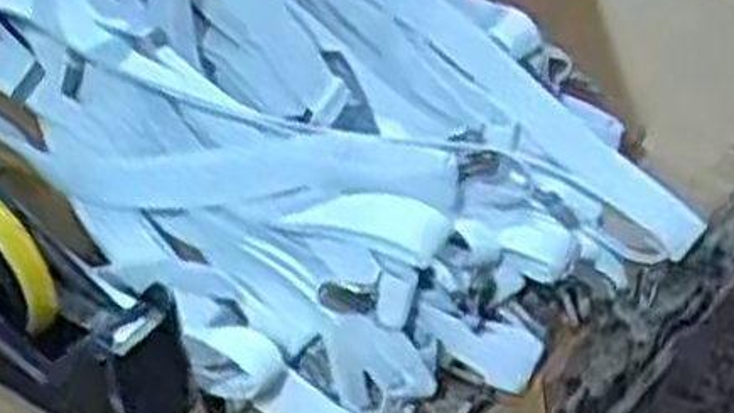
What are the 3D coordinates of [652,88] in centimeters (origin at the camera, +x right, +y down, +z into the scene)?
(20.1, -8.3, 90.5)

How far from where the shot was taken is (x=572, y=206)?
2.212 ft

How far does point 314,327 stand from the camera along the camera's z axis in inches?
23.63

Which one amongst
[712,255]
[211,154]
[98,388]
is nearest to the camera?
[98,388]

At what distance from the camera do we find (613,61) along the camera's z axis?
0.931 meters

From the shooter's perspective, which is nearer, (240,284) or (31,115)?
(240,284)

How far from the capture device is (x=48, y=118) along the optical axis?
0.726 metres

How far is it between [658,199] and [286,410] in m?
0.242

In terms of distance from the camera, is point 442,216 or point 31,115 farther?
point 31,115

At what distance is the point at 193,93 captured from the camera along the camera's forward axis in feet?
2.264

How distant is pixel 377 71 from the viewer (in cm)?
75.3

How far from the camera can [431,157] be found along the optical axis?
2.109ft

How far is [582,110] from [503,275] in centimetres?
15.0

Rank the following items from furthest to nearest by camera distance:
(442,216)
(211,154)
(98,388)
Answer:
(211,154) → (442,216) → (98,388)

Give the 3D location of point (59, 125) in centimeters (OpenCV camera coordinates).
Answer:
(-17.3, -4.6, 71.7)

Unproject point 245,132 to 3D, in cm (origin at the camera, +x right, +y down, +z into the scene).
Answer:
(-6.5, -4.0, 68.4)

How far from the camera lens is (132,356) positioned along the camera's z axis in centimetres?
52.0

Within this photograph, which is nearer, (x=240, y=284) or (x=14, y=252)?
(x=14, y=252)

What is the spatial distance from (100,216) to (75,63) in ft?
0.278

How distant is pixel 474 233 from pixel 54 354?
21.7 cm

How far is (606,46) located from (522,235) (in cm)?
32.0

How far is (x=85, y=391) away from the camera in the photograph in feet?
1.757

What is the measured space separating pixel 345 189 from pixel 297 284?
55 mm
